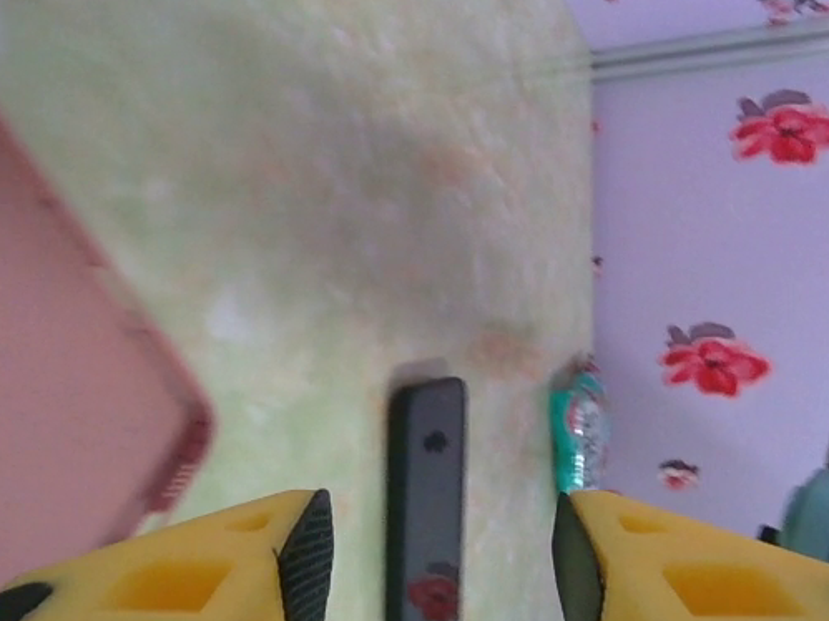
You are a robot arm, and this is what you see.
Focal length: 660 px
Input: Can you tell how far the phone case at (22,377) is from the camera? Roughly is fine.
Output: 149 mm
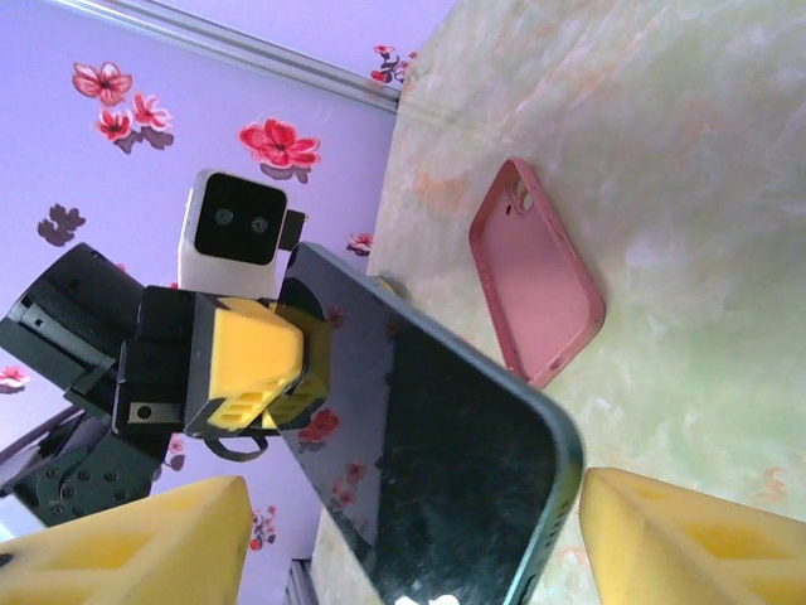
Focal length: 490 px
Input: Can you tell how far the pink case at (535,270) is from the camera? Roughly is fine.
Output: 295 mm
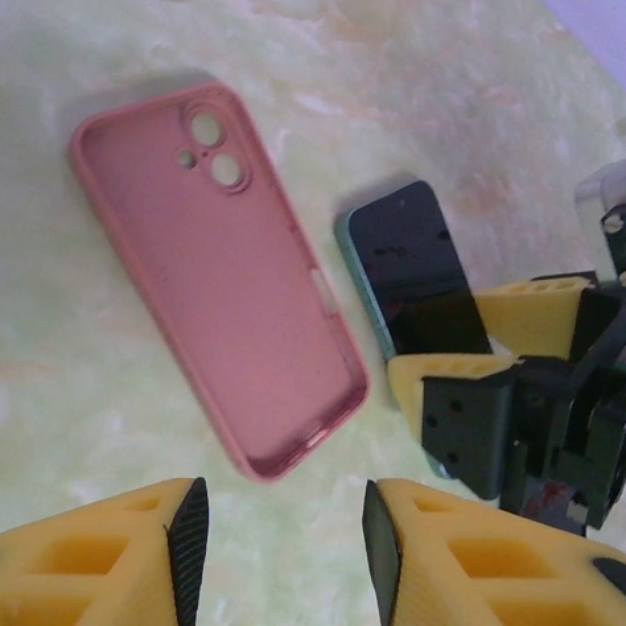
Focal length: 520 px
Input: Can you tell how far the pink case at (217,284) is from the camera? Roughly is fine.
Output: 206 mm
